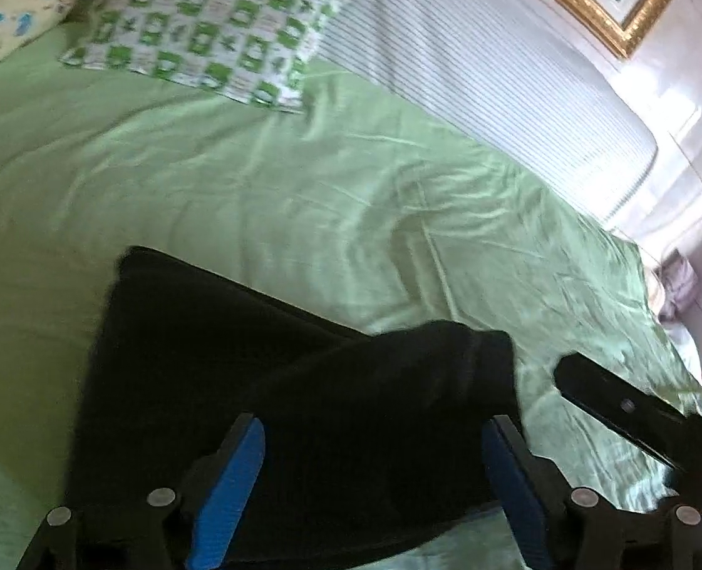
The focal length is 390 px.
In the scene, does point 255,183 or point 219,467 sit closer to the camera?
point 219,467

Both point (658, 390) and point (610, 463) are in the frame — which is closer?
point (610, 463)

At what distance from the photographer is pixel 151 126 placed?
0.344 meters

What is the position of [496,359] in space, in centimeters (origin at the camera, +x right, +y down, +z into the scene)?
(7.8, 4.0, 19.4)

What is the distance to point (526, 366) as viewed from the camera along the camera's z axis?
33.6 centimetres

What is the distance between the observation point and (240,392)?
0.159m

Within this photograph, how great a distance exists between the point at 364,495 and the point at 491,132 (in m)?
0.674

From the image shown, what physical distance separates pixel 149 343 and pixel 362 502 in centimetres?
11.8

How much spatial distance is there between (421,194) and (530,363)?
26.9cm

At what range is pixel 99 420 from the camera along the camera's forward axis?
12.8 cm

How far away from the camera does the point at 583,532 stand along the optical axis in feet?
0.176

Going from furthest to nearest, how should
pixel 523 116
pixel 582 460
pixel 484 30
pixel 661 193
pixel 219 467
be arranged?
pixel 661 193
pixel 523 116
pixel 484 30
pixel 582 460
pixel 219 467

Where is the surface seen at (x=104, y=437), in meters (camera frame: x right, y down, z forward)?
(-0.102, 0.059, 0.125)

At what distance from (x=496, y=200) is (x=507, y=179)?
0.084m

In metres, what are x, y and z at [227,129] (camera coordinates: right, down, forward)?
(-0.143, -0.181, 0.402)

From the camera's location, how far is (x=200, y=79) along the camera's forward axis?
0.426 meters

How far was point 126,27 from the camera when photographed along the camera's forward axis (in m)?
0.352

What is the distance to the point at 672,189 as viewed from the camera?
1010 mm

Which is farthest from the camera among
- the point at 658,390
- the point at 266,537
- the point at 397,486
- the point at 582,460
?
the point at 658,390

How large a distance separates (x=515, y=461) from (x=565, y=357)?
0.089m

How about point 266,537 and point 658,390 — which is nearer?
point 266,537

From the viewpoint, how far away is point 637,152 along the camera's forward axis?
2.378 ft

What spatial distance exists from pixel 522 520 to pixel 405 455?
90 millimetres
